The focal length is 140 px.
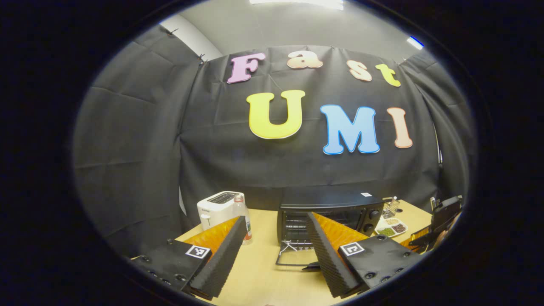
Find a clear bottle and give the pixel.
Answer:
(239, 208)

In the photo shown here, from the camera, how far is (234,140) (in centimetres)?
78.7

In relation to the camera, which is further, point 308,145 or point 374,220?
point 308,145

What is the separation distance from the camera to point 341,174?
690 mm

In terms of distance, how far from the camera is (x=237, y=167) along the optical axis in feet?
2.571

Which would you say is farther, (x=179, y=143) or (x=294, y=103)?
(x=179, y=143)

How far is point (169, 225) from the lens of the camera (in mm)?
594

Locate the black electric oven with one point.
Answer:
(329,212)

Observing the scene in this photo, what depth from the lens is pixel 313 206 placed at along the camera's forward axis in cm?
36.7

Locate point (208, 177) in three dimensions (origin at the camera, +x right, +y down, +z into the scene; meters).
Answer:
(-0.418, 0.161, 0.807)

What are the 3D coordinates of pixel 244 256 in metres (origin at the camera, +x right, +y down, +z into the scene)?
(-0.095, 0.391, 0.332)

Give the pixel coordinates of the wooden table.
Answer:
(263,263)

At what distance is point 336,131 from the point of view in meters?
0.706

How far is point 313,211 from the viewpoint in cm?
36.1

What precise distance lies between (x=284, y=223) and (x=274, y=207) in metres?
0.375

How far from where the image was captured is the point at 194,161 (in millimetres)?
813

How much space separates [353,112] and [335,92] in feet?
0.612

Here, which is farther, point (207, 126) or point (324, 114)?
point (207, 126)

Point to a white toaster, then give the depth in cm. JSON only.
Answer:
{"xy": [216, 208], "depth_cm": 41.6}

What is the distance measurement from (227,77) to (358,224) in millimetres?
1295

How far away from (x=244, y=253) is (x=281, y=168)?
529 mm
